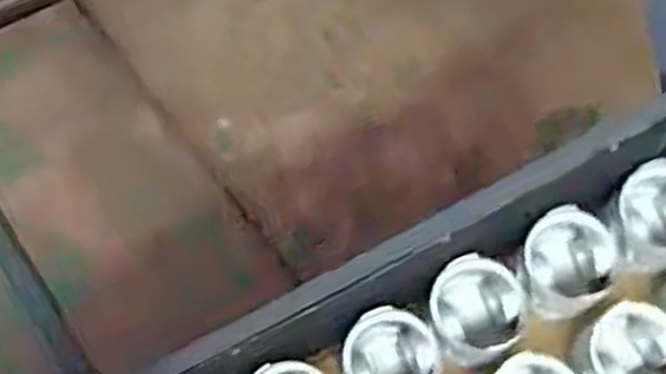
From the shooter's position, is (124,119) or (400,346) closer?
(400,346)

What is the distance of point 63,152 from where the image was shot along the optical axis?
66.01 inches

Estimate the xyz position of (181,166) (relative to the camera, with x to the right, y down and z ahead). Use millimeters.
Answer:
(-312, -41, 1701)

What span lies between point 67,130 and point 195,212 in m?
0.31

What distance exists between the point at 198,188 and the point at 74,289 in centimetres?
31.9

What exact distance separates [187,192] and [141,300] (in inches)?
9.42

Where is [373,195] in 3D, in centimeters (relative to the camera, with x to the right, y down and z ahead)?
(8.1, 1.7, 167.6)

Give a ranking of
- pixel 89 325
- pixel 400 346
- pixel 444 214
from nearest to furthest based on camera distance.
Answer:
pixel 444 214, pixel 400 346, pixel 89 325

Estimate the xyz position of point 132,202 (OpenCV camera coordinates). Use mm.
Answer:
(-408, 31, 1681)

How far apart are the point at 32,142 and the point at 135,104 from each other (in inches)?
8.70

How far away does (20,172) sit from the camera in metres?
1.65

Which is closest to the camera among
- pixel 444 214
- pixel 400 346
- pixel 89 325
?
pixel 444 214

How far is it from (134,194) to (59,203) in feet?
0.49

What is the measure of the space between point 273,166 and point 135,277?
1.174 feet

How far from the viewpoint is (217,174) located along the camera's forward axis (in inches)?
67.17

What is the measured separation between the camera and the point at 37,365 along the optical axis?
2.614ft

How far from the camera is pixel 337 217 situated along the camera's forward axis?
167.1cm

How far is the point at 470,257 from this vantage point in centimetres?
94.2

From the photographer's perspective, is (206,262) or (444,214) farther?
(206,262)

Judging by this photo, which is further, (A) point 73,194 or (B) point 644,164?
(A) point 73,194

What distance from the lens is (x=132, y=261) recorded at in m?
1.65

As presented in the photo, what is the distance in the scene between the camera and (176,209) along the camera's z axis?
1689 mm

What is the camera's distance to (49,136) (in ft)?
5.50
